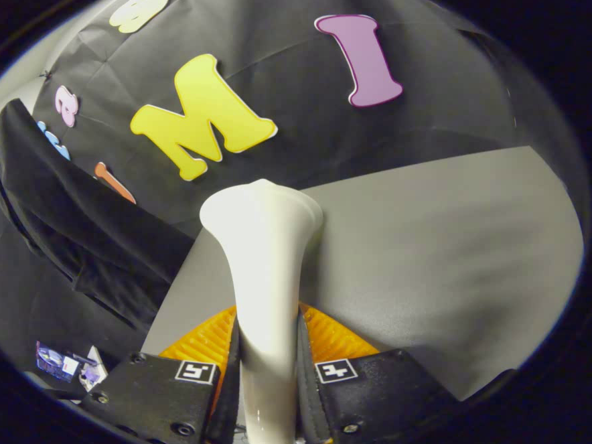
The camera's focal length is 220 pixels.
130 millimetres — is the dark garment at (84,237) closer than that to the camera?
no
How far apart, point to point, are the spot at pixel (388,142) and the grey table at (440,244)? I need it in millimeters. Digits only.
455
Is the grey table at (440,244) or the spot at pixel (369,228) the nearer one?
grey table at (440,244)
